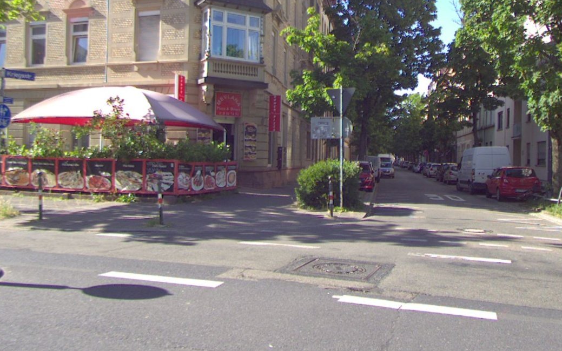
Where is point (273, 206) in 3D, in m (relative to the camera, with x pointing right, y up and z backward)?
(-0.19, -0.83, -15.50)

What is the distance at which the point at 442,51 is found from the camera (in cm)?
3390

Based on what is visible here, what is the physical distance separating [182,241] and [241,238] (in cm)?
107

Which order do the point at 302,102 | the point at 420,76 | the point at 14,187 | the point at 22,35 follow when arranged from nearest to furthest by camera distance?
the point at 14,187 < the point at 302,102 < the point at 22,35 < the point at 420,76

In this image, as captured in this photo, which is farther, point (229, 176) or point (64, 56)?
point (64, 56)

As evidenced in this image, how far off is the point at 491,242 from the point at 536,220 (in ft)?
18.3

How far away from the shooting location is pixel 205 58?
21633 mm

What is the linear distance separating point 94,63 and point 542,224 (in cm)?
1906

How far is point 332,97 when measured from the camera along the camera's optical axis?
14.9 metres

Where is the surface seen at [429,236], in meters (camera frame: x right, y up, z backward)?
(2.84, -1.11, -10.27)

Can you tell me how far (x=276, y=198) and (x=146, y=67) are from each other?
891 cm

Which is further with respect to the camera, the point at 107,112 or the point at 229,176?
the point at 229,176

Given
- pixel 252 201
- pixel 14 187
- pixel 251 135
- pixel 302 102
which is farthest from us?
pixel 251 135

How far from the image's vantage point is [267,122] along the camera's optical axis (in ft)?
79.2

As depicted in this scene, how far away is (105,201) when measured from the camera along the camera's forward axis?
16068 millimetres

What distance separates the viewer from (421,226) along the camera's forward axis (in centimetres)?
1185

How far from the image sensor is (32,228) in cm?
1082

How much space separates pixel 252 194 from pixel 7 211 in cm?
873

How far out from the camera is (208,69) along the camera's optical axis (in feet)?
70.7

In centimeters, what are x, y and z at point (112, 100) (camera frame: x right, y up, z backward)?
(-520, 225, -1658)

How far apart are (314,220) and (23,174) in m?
10.5

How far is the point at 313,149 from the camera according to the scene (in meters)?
41.4

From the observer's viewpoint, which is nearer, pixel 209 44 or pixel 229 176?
pixel 229 176
